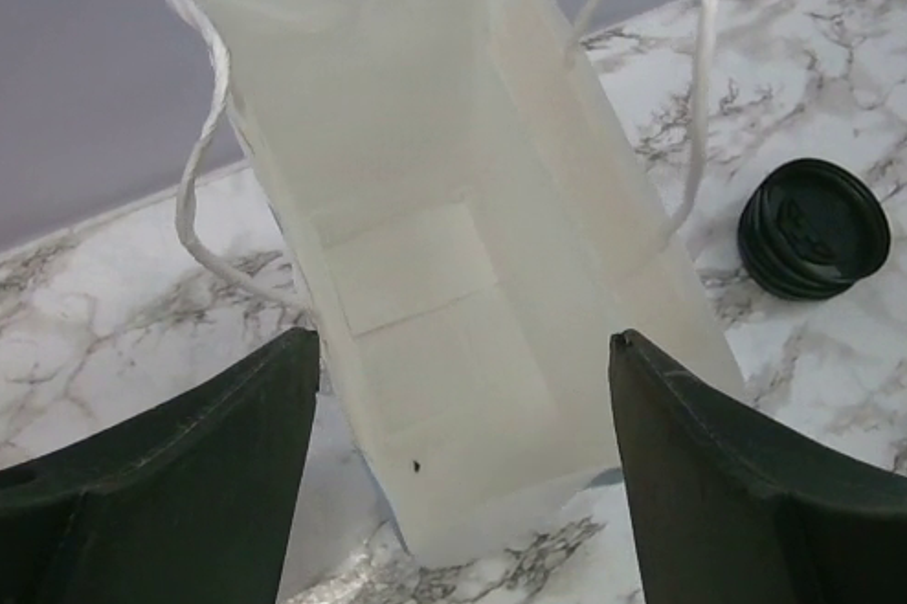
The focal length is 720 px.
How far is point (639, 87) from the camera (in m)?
0.571
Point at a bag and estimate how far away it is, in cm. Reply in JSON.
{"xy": [478, 232], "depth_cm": 51.4}
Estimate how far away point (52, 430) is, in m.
0.443
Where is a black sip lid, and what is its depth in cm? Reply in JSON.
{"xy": [812, 228], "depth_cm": 48.7}
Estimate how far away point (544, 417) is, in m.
0.471
